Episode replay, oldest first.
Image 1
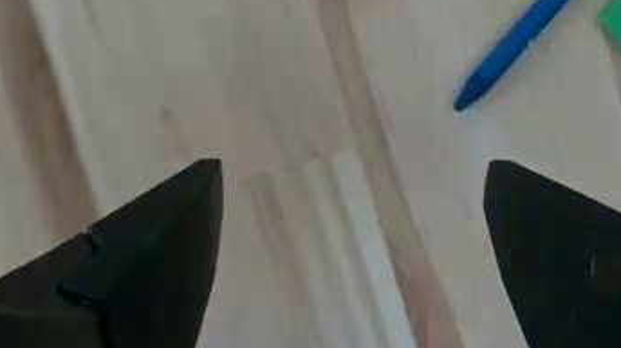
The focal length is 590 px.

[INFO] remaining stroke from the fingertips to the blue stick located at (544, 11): 9.9 cm.
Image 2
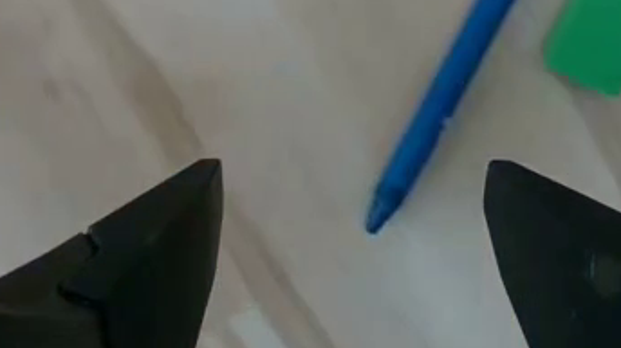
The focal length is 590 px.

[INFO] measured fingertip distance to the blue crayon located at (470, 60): 5.0 cm.
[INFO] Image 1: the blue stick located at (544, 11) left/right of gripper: Right.
